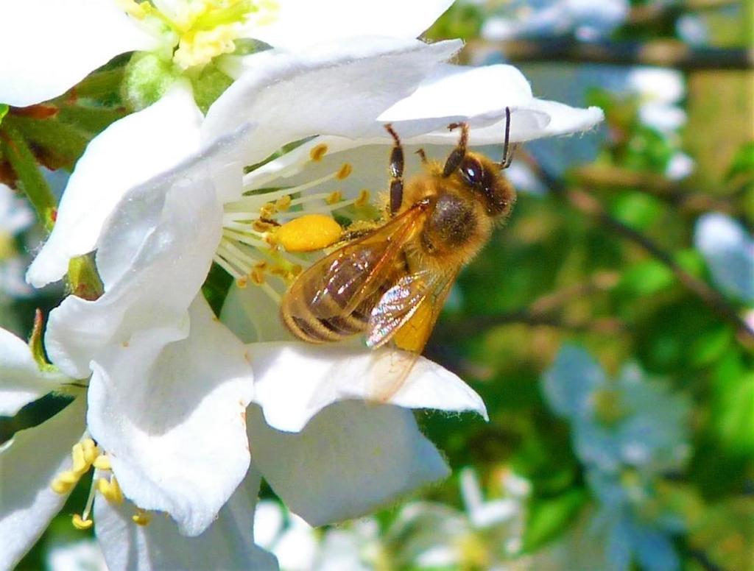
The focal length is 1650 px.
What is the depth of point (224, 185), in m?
0.071
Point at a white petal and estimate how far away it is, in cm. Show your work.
Pixel: (322, 92)
Edge pixels: (202, 126), (458, 49)
Size in the image = sqrt((458 - 202)^2 + (126 - 49)^2) = 267 px
Physical size ≈ 1.1 cm
Distance from the camera = focal length * physical size / size in the image = 1650 * 1.1 / 267 = 6.8 cm
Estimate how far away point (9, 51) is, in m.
0.072
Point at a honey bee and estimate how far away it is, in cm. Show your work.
Pixel: (403, 255)
Edge pixels: (324, 341), (509, 113)
Size in the image = sqrt((509 - 324)^2 + (341 - 113)^2) = 294 px
Physical size ≈ 1.4 cm
Distance from the camera = focal length * physical size / size in the image = 1650 * 1.4 / 294 = 7.9 cm
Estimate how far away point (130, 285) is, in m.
0.068
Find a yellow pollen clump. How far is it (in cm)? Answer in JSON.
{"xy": [308, 232], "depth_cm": 7.8}
